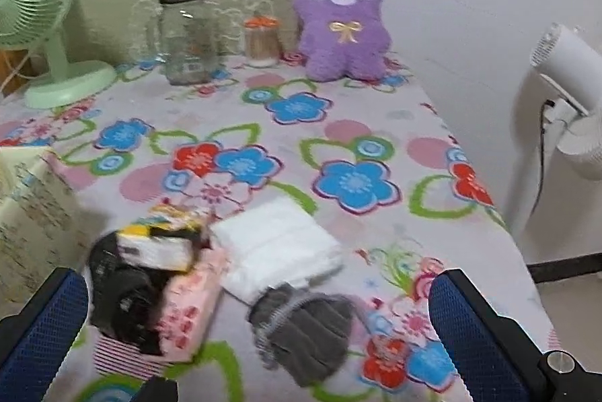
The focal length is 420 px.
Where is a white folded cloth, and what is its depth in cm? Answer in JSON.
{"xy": [276, 248], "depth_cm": 26.9}
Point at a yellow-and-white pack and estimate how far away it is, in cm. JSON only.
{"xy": [156, 242], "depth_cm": 26.5}
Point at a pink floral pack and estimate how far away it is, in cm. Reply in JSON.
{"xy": [192, 306], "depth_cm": 24.6}
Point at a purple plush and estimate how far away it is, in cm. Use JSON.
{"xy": [344, 20], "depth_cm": 56.4}
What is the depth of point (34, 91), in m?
0.62
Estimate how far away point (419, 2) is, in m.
0.66
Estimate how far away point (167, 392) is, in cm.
10.1
